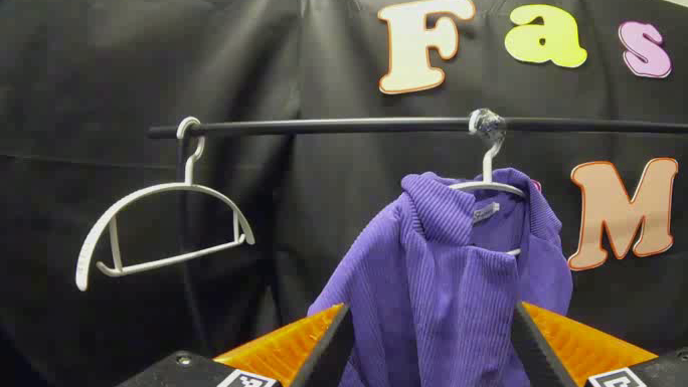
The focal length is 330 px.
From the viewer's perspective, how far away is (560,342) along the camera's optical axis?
9.1 cm

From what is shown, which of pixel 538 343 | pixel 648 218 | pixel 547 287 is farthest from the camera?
pixel 648 218

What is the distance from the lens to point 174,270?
20.49 inches

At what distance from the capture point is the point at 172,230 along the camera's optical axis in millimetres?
515

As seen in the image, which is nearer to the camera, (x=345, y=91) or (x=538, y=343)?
(x=538, y=343)

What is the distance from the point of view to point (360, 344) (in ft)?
0.724

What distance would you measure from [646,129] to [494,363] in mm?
393

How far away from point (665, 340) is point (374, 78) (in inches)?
48.06

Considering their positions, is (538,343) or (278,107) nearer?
(538,343)

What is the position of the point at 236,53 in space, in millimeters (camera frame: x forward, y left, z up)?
(645, 265, 342)

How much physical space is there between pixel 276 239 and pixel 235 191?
0.192m

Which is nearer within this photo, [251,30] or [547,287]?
[547,287]

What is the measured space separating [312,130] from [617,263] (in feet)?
2.532

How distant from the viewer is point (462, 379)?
210 mm

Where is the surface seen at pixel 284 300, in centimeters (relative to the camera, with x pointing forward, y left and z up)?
(79.3, 16.9, -31.2)

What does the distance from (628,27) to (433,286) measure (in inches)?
40.47

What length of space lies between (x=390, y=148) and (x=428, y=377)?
0.626m

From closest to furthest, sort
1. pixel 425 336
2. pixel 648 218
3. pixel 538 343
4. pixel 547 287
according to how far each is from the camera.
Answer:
pixel 538 343, pixel 425 336, pixel 547 287, pixel 648 218

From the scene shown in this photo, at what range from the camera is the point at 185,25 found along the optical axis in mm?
507

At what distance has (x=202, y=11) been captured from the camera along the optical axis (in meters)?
0.536

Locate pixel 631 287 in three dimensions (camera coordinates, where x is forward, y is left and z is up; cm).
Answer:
(54.6, -69.8, -31.5)

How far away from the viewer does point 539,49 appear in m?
0.638

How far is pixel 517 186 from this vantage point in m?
0.348
